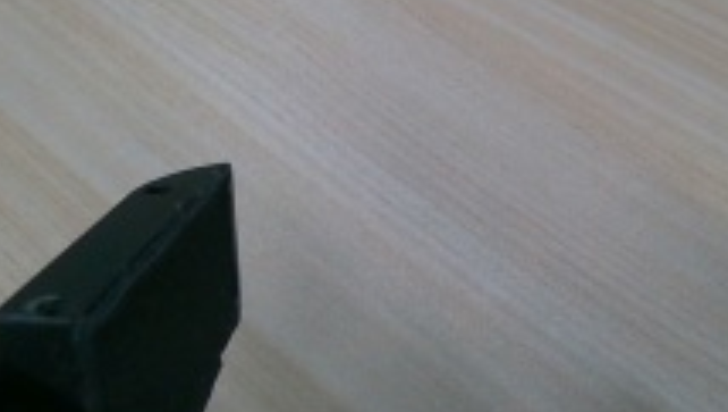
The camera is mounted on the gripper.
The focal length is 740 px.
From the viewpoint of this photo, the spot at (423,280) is 135 millimetres away.
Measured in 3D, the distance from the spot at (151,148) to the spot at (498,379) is 81 millimetres.
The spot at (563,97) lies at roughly 154 millimetres from the camera.
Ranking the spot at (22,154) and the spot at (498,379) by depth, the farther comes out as the spot at (22,154).
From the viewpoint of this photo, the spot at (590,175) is 144 millimetres away.
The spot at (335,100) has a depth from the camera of 155 millimetres.
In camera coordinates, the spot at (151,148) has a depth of 151 millimetres.
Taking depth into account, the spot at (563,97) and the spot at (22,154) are 110 millimetres apart.
